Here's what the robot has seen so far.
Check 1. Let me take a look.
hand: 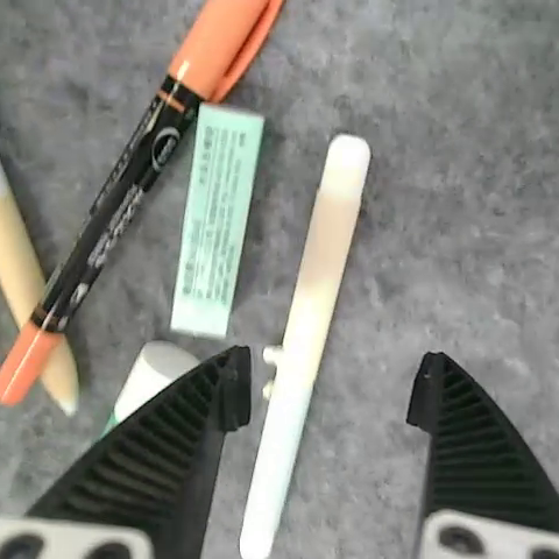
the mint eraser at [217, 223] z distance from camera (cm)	13.9
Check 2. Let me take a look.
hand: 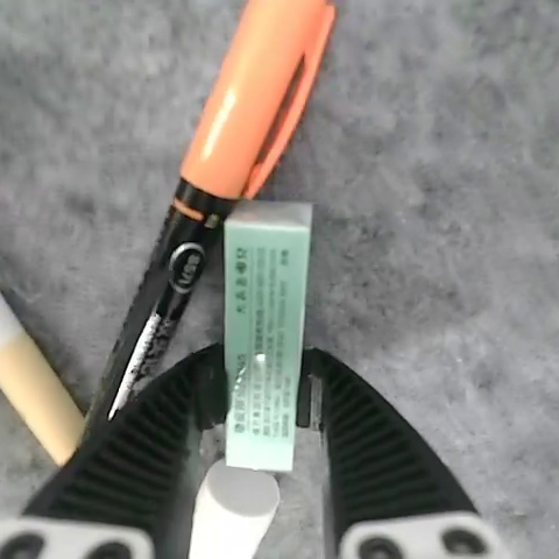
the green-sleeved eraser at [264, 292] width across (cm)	1.7
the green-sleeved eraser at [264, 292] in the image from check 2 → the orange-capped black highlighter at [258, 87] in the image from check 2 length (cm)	4.0
